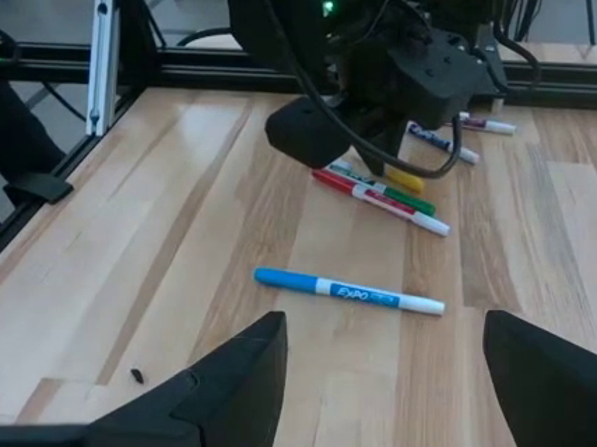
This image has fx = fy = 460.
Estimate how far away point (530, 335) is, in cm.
8.8
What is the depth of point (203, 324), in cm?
31.0
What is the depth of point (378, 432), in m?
0.258
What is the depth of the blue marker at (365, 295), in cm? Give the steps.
True span ≈ 13.6 cm
Opposite edges: (254, 273), (443, 311)
Span in pixels = √((443 − 254)² + (311 − 273)²) = 193 px
Depth = focal length × true span ÷ span in pixels = 460 × 13.6 ÷ 193 = 32.4 cm
